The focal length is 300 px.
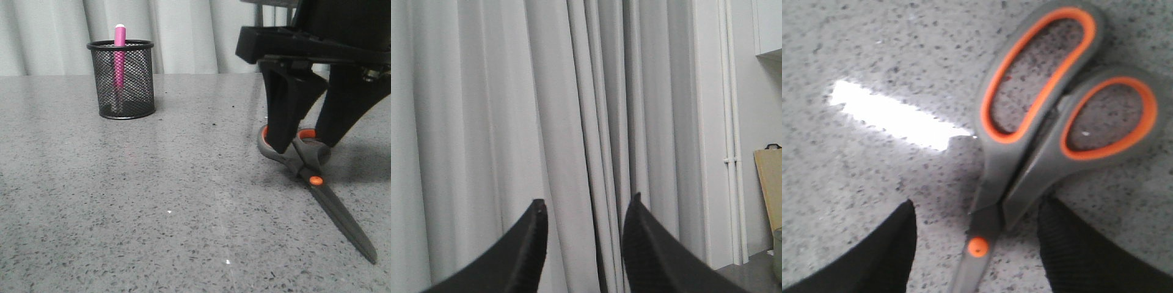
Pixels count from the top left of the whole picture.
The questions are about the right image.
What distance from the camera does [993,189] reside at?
0.146 meters

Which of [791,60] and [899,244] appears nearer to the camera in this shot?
[899,244]

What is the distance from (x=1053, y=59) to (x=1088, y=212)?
0.076 m

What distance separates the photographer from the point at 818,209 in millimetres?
164

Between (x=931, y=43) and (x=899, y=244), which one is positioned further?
(x=931, y=43)

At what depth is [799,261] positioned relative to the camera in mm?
170

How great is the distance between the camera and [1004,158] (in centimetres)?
14.1

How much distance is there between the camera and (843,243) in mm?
166

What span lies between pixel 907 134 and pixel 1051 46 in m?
0.081

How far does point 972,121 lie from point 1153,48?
88mm

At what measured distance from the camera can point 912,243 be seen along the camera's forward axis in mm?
104

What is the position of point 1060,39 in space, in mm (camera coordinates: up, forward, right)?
(45, 135, 36)

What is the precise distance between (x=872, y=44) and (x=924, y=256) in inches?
4.45

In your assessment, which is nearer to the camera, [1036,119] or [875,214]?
[1036,119]

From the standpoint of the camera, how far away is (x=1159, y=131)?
134 mm

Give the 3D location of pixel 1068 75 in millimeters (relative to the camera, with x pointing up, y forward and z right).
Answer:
(28, 131, 39)

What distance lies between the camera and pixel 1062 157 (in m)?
0.137
